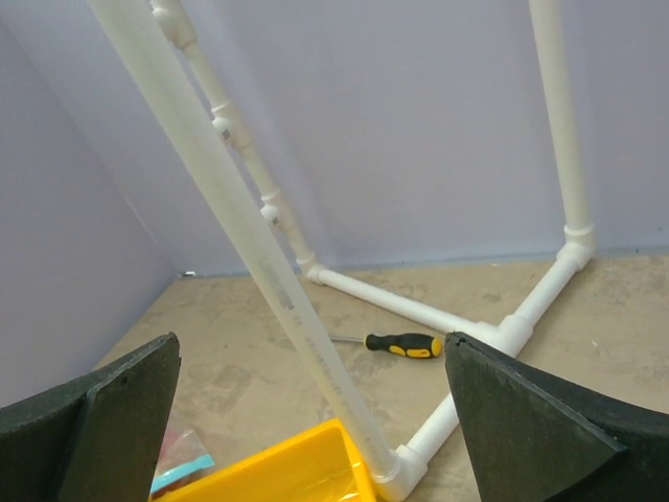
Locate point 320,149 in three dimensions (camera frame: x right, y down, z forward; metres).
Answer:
(-0.022, -0.152, 0.682)

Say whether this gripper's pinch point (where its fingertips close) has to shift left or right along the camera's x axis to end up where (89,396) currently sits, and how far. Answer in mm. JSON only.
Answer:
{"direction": "left", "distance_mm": 40}

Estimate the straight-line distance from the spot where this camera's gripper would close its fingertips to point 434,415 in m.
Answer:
0.351

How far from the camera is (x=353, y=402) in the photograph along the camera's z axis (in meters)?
0.350

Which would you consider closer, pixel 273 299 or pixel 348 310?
pixel 273 299

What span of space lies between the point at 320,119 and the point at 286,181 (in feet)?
0.438

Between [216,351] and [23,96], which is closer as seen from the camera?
[216,351]

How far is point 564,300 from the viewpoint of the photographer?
0.544 metres

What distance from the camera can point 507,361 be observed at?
4.17 inches

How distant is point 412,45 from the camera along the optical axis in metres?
0.539

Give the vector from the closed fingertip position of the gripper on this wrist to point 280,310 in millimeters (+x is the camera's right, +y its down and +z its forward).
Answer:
(-28, 11, 149)

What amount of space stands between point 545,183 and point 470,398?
1.700 ft

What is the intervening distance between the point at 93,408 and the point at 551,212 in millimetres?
607

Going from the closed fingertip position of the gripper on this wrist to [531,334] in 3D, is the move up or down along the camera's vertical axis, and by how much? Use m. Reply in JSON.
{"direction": "down", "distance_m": 0.064}

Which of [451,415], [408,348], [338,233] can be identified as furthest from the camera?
[338,233]

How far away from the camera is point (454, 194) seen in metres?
0.638

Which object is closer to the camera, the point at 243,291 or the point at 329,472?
the point at 329,472

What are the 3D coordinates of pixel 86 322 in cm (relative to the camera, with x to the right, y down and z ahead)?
(-48.5, 14.0, 86.3)

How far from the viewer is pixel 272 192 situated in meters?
0.695

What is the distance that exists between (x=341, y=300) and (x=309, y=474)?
0.962ft

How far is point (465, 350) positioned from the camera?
12.7 centimetres

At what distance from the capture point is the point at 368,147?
2.130 ft

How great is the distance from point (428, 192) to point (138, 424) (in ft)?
1.927

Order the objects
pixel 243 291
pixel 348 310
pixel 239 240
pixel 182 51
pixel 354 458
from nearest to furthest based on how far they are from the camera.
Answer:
1. pixel 239 240
2. pixel 354 458
3. pixel 182 51
4. pixel 348 310
5. pixel 243 291

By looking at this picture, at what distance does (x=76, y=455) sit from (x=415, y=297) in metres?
0.595

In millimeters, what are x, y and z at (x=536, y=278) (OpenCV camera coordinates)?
(259, 36, 589)

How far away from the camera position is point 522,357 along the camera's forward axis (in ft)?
1.654
